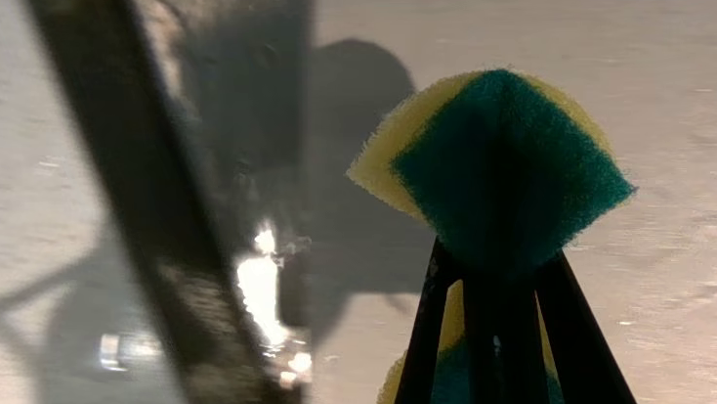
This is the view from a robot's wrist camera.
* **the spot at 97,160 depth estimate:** 34 cm.
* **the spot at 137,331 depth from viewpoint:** 33 cm.
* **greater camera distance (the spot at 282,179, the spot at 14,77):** The spot at 282,179.
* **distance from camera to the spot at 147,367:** 33 cm.
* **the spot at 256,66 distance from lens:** 56 cm.
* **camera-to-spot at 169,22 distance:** 55 cm.
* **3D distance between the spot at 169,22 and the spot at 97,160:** 24 cm.
